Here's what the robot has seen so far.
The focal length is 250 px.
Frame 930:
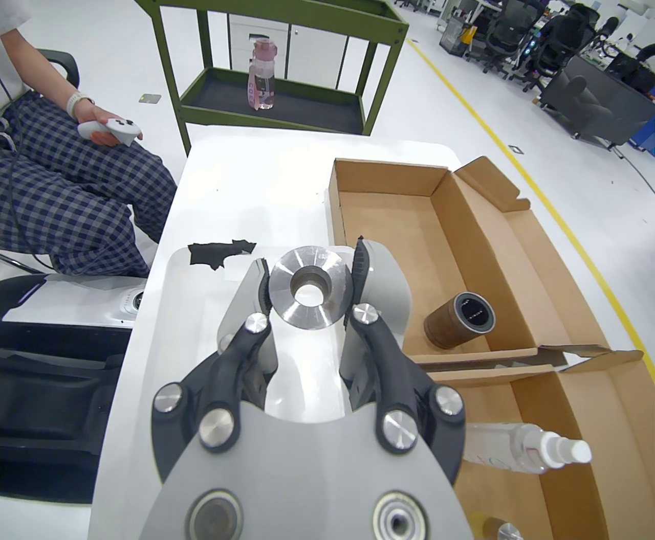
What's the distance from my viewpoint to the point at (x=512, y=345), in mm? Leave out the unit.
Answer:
288
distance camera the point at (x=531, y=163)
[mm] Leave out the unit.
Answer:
1826
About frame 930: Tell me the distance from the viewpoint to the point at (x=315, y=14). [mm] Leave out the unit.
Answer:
552
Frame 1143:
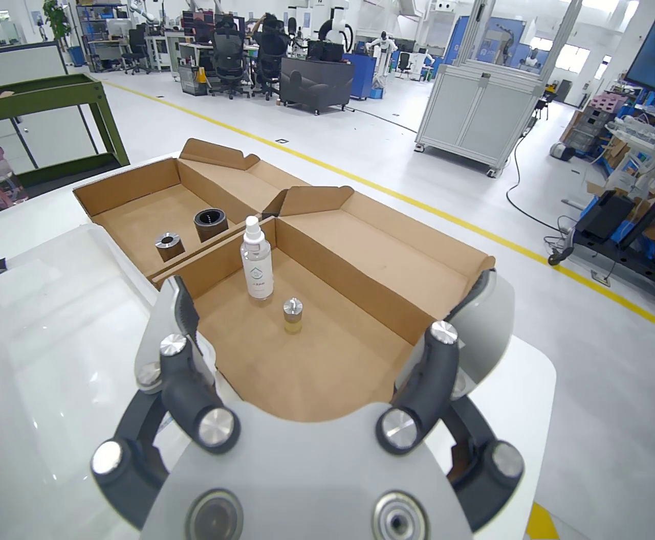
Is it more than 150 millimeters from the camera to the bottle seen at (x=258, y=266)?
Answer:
Yep.
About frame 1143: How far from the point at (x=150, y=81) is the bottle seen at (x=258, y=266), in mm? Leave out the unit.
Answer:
5796
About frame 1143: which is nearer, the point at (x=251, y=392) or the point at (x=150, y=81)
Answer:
point at (x=251, y=392)
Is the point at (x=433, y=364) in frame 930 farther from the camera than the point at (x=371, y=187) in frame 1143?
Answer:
Nope.
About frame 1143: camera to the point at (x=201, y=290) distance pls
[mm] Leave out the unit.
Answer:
374
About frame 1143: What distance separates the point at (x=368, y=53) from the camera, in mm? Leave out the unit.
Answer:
3803
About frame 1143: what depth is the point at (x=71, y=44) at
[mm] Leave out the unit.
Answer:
3979
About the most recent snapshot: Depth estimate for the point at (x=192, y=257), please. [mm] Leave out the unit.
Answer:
352
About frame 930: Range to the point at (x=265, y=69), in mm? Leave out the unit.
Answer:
844
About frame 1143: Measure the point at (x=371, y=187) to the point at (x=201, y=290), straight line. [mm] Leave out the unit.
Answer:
1782
